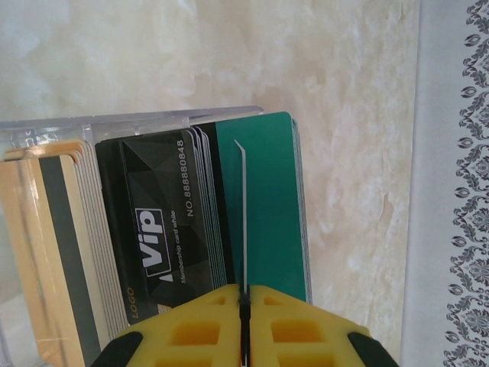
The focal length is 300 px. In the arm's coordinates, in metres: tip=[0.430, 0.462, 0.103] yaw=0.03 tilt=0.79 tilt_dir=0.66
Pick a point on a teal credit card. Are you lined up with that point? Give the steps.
Teal credit card: pixel (267, 137)
Where the gripper would land if lowered vertically: (205, 280)
Gap right in the picture ≈ 0.023 m
Gap up in the picture ≈ 0.054 m
Picture right, in the arm's axes = (cos(yaw), sin(yaw)) = (cos(0.03), sin(0.03)) = (1.000, 0.030)
Picture up, in the arm's axes = (-sin(yaw), cos(yaw)) = (-0.030, 1.000)
Move = gap right * picture right + gap up * picture up = 0.023 * (1.000, 0.030) + 0.054 * (-0.030, 1.000) = (0.021, 0.055) m
Goal = tip + move = (0.430, 0.462) + (0.021, 0.055) = (0.451, 0.517) m
Distance to move = sqrt(0.021^2 + 0.055^2) = 0.059 m
Lined up (within 0.02 m)? 0.059 >= 0.02, so no
